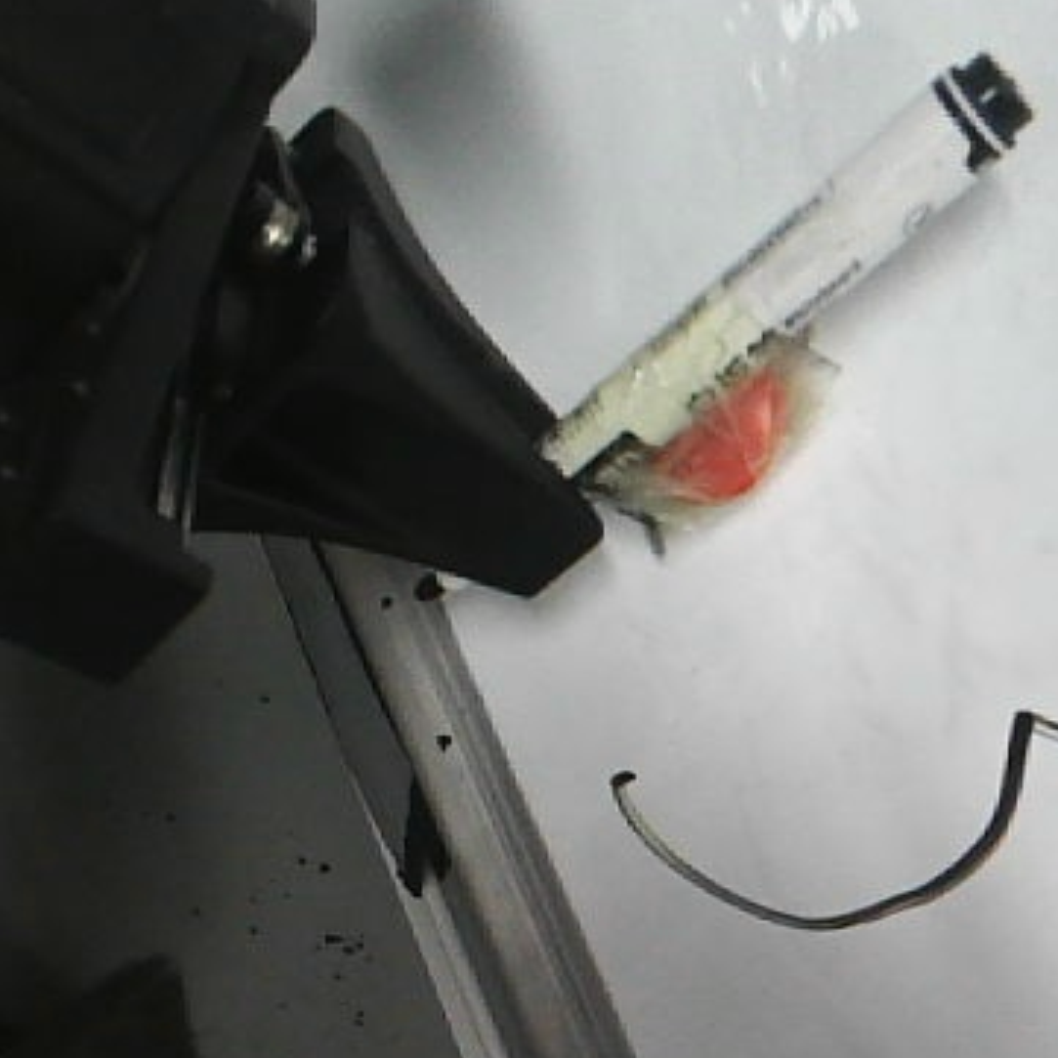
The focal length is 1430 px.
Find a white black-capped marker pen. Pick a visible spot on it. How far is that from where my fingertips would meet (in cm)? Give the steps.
Where the fingertips would meet: at (711, 1053), depth ~ 11.7 cm
White black-capped marker pen: at (956, 130), depth ~ 22.1 cm
Forward = object depth - fingertip depth = 22.1 - 11.7 = 10.4 cm
Right of the fingertips ~ 3.8 cm
Down from the fingertips ~ -11.3 cm
Total distance = sqrt(forward**2 + right**2 + down**2) = sqrt(10.4**2 + 3.8**2 + (-11.3)**2) = 15.8 cm
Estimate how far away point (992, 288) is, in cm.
24.4
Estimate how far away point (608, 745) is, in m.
0.280
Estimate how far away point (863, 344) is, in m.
0.255
